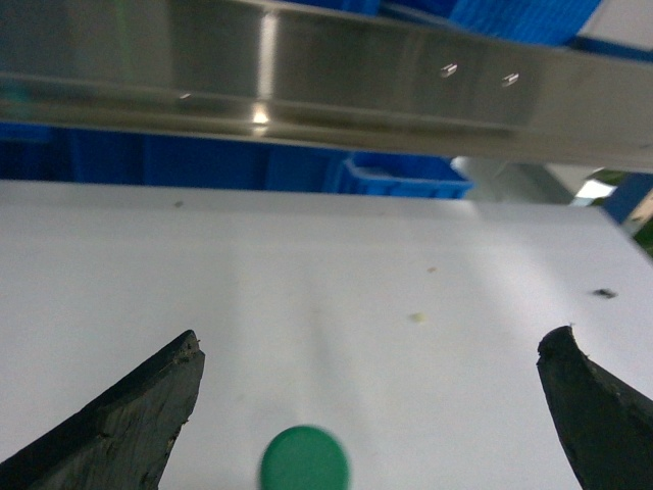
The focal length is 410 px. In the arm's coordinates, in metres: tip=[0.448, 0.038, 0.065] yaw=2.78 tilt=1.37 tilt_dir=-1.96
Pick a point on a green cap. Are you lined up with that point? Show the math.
Green cap: at (304, 462)
Spot straight below the gripper: (323, 474)
Offset right in the image ~ -0.008 m
Offset up in the image ~ 0.003 m
Image right, in the arm's axes = (cos(yaw), sin(yaw)) = (cos(2.78), sin(2.78)) = (-0.935, 0.354)
Image up, in the arm's axes = (-sin(yaw), cos(yaw)) = (-0.354, -0.935)
Move = offset right * image right + offset up * image up = -0.008 * (-0.935, 0.354) + 0.003 * (-0.354, -0.935) = (0.006, -0.006) m
Goal = tip + move = (0.448, 0.038) + (0.006, -0.006) = (0.454, 0.032) m
Distance to move = sqrt(0.006**2 + (-0.006)**2) = 0.008 m
Lined up (within 0.02 m)? 0.008 < 0.02, so yes
